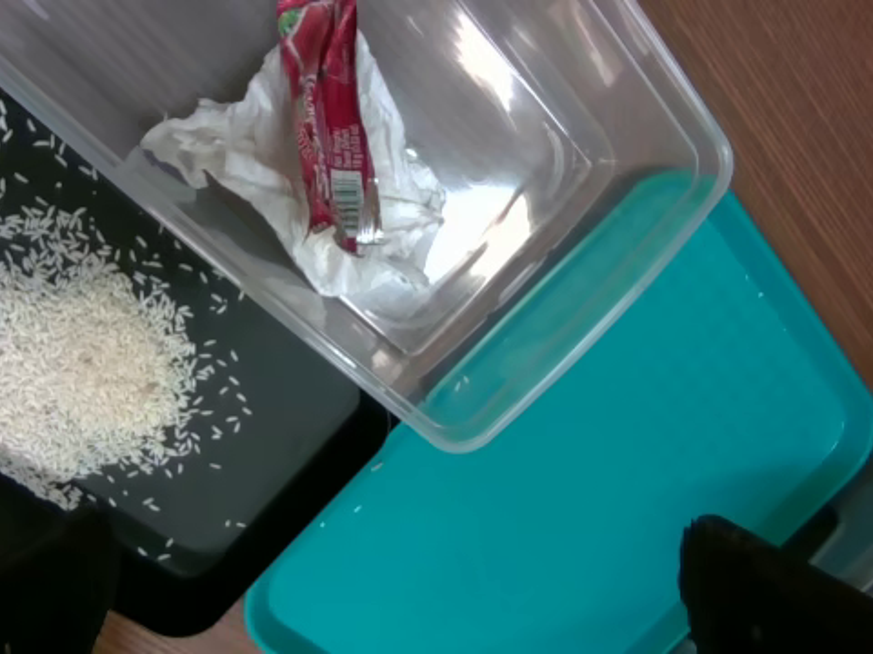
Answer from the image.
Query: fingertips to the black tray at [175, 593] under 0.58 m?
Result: Yes.
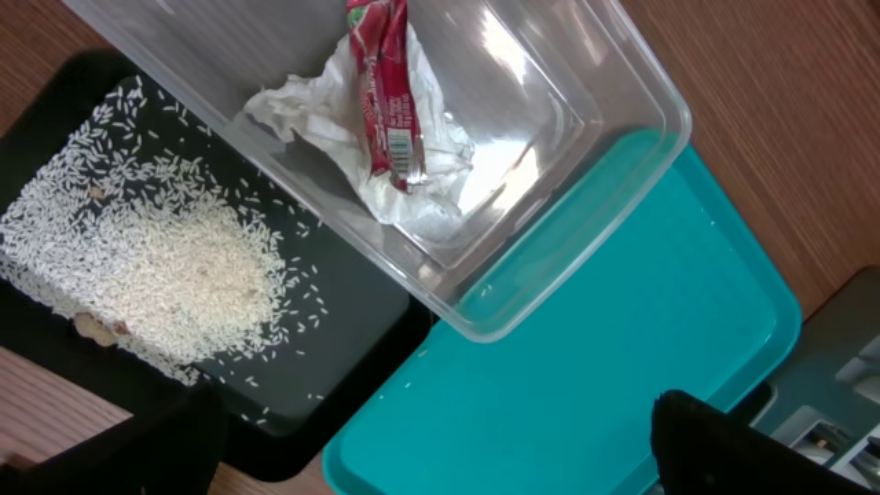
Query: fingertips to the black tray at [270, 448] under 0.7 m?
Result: Yes.
